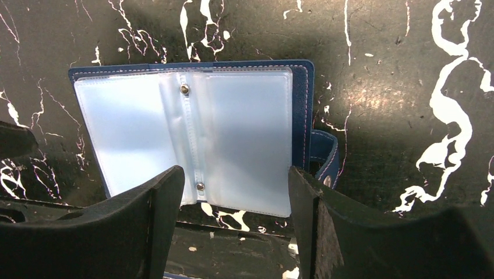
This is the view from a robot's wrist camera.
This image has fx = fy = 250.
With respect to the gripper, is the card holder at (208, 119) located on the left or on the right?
left
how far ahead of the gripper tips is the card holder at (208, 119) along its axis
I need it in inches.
1.2 inches
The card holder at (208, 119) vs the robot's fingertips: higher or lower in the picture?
higher
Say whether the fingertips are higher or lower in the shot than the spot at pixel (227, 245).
higher
